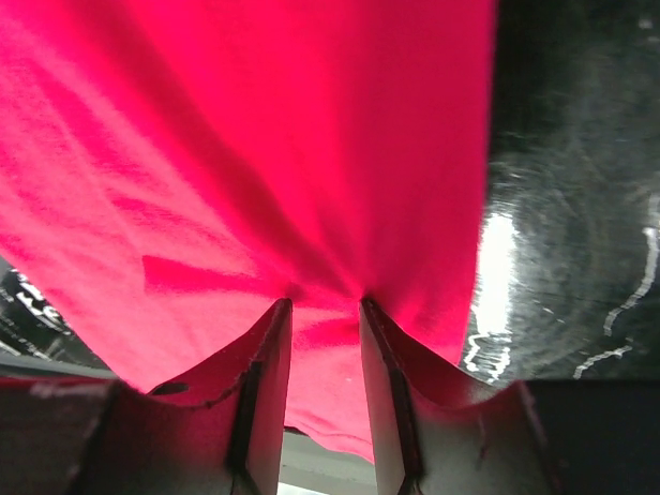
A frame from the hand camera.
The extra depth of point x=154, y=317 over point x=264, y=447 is 9.7 centimeters.
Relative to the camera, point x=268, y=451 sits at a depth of 9.3 centimeters.
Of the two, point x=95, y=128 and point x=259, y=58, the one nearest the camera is point x=259, y=58.
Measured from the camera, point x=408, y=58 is 8.5 centimeters away.
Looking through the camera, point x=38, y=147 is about 12.9 centimeters away.
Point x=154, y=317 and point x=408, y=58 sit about 15.3 centimeters from each other.
